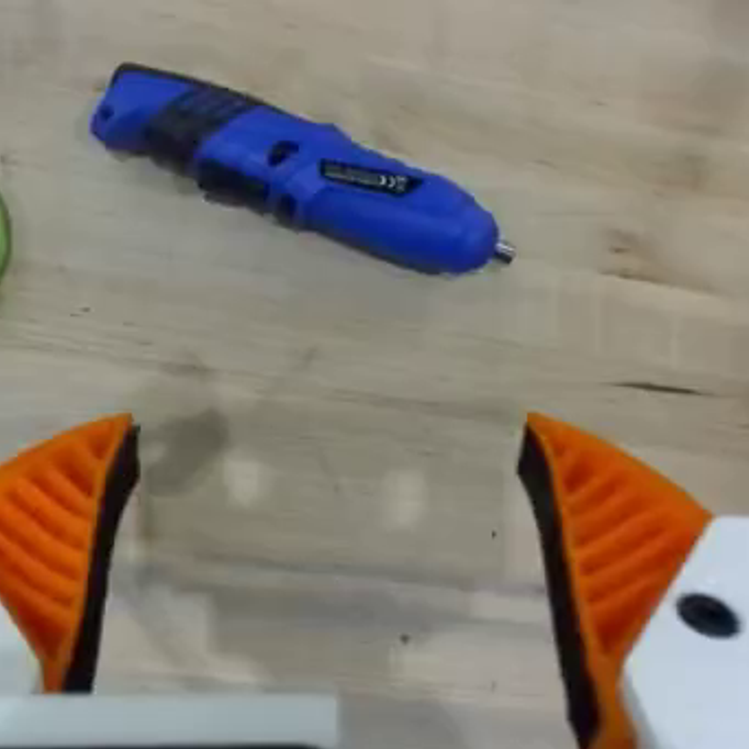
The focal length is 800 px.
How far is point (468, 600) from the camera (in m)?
0.415
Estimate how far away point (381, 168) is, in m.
0.377
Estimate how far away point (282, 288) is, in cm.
41.2
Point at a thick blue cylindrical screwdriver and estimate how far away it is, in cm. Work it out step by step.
Location: (299, 170)
Endpoints: (99, 99), (512, 249)
Apparent size = √((512 − 99)² + (249 − 99)²) = 439 px
Actual size ≈ 22.0 cm
Distance = focal length × actual size ÷ apparent size = 800 × 22.0 ÷ 439 = 40.1 cm
